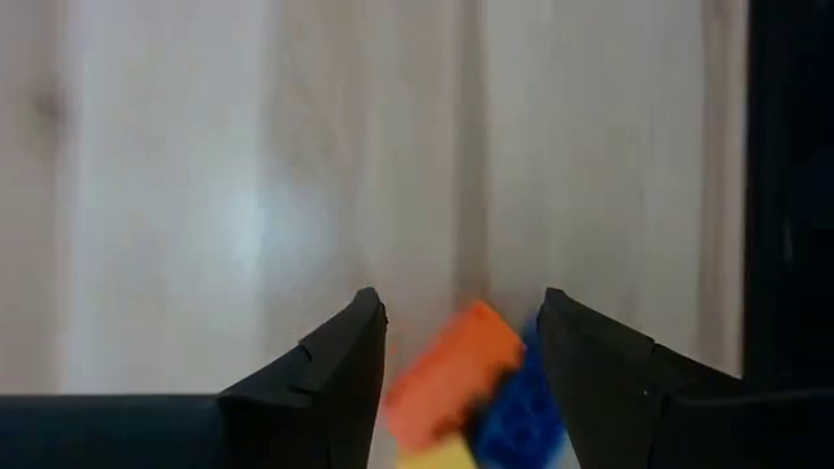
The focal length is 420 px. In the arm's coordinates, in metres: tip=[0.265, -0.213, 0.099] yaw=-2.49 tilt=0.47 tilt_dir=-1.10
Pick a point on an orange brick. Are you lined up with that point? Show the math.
Orange brick: at (455, 371)
Where the gripper would land: (427, 300)
Error right in the image ~ 0.009 m
Error up in the image ~ -0.027 m
Image right, in the arm's axes = (cos(yaw), sin(yaw)) = (cos(-2.49), sin(-2.49)) = (-0.795, -0.606)
Image up, in the arm's axes = (-sin(yaw), cos(yaw)) = (0.606, -0.795)
Move = error right * image right + error up * image up = 0.009 * (-0.795, -0.606) + (-0.027) * (0.606, -0.795) = (-0.024, 0.016) m
Target = tip + move = (0.265, -0.213) + (-0.024, 0.016) = (0.241, -0.197) m
Length of the move = sqrt((-0.024)**2 + 0.016**2) = 0.029 m
Lined up (within 0.02 m)? 0.029 >= 0.02, so no
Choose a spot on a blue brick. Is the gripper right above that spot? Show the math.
Blue brick: at (537, 392)
Where the gripper would land: (427, 300)
Error right in the image ~ 0.044 m
Error up in the image ~ -0.037 m
Image right, in the arm's axes = (cos(yaw), sin(yaw)) = (cos(-2.49), sin(-2.49)) = (-0.795, -0.606)
Image up, in the arm's axes = (-sin(yaw), cos(yaw)) = (0.606, -0.795)
Move = error right * image right + error up * image up = 0.044 * (-0.795, -0.606) + (-0.037) * (0.606, -0.795) = (-0.057, 0.003) m
Target = tip + move = (0.265, -0.213) + (-0.057, 0.003) = (0.208, -0.210) m
Length of the move = sqrt((-0.057)**2 + 0.003**2) = 0.057 m
Lined up (within 0.02 m)? 0.057 >= 0.02, so no
